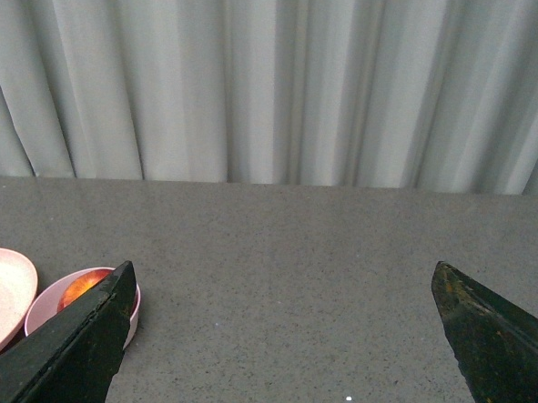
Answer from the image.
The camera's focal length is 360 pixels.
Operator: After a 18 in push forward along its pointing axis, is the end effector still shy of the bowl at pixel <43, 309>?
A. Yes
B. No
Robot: B
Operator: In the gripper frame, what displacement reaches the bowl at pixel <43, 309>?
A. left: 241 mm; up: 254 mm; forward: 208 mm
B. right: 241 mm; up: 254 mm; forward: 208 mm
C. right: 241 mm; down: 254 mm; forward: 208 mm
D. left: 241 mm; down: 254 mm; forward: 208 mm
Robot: D
